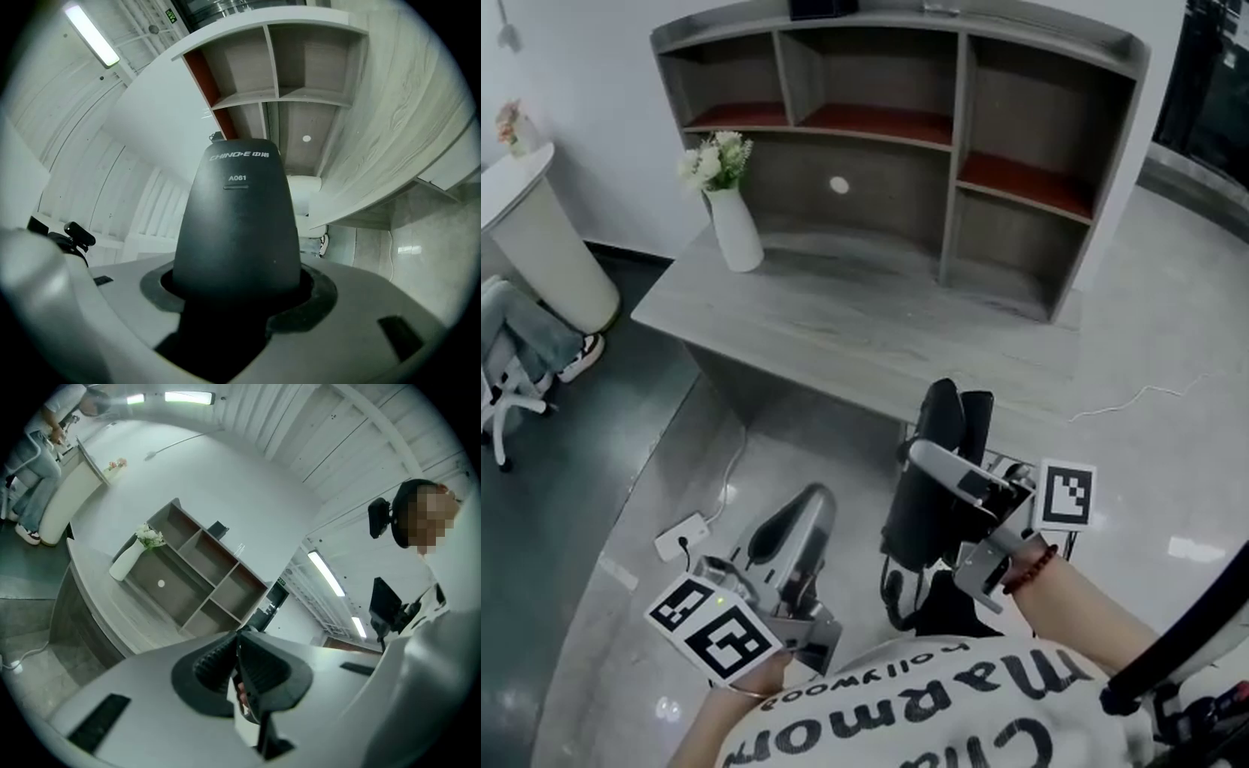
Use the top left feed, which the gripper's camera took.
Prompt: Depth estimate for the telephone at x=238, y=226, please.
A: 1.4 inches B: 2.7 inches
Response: B

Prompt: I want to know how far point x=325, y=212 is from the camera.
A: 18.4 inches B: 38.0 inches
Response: A

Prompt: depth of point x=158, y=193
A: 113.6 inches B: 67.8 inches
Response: B

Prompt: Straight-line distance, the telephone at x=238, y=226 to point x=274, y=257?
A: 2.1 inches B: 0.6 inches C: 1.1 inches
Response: C

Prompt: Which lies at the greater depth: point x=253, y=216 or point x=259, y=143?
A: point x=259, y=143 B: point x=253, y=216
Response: A

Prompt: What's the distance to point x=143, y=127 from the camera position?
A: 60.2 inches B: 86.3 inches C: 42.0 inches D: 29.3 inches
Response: D

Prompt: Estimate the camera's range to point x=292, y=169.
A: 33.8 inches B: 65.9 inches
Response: A

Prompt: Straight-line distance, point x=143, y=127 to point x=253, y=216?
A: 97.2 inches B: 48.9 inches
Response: B

